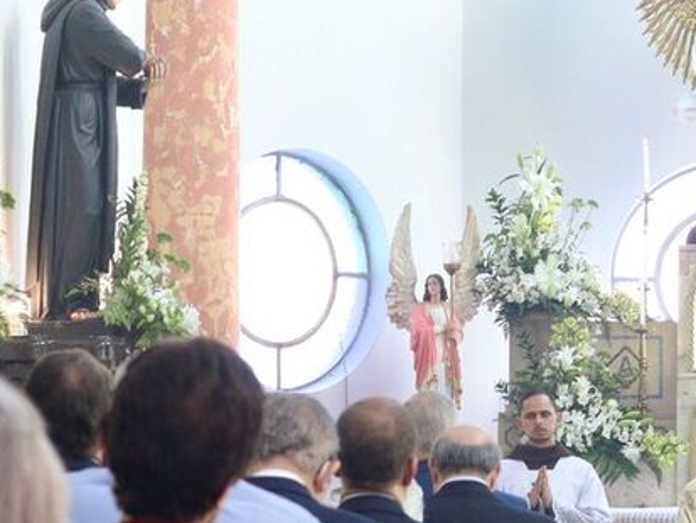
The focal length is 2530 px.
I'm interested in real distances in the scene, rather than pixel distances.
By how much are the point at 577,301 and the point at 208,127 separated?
648 cm

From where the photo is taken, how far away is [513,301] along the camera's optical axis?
59.6 feet

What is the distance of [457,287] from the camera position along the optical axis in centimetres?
1929

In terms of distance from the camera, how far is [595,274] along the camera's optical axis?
18774 millimetres

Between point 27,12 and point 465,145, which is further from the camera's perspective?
point 465,145

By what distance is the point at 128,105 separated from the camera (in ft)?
40.6

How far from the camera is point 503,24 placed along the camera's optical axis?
21639 mm

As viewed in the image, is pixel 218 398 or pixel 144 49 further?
pixel 144 49

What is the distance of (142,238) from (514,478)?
2157 millimetres

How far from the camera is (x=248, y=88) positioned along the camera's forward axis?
20.2 m

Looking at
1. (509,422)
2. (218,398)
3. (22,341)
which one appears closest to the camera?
(218,398)

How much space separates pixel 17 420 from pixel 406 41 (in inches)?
736

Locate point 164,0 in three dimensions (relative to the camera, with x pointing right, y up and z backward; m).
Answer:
(-0.89, 1.26, -12.28)

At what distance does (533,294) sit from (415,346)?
1402 mm

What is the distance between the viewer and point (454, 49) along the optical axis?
70.6 feet

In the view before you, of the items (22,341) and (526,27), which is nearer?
(22,341)

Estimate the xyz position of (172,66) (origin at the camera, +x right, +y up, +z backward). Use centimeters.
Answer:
(-85, 94, -1226)

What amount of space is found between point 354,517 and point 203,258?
7.29 metres

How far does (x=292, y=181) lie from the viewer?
2060 cm

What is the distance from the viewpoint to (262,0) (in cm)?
2030

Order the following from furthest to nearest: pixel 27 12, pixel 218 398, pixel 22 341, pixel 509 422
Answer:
pixel 509 422
pixel 27 12
pixel 22 341
pixel 218 398

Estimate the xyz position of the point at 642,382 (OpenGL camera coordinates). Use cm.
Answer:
(215, -88, -1859)

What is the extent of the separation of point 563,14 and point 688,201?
6.26 ft
